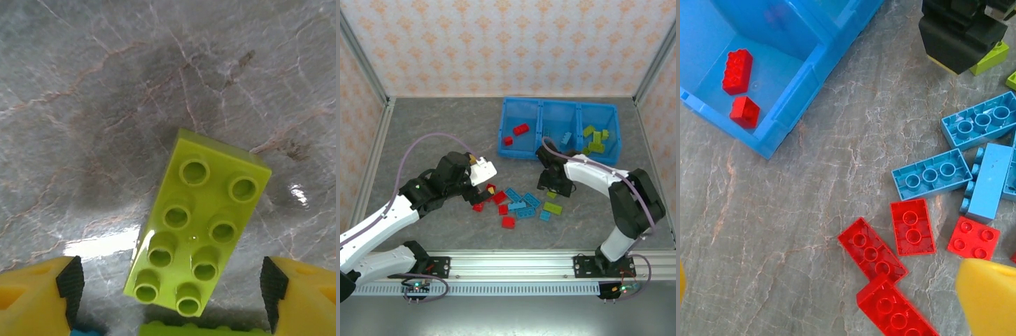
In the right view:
width (the red bricks seen at column 872, row 248) ... 33 mm
depth of the red bricks seen at column 872, row 248 ... 255 mm
est. length of the red bricks seen at column 872, row 248 ... 62 mm
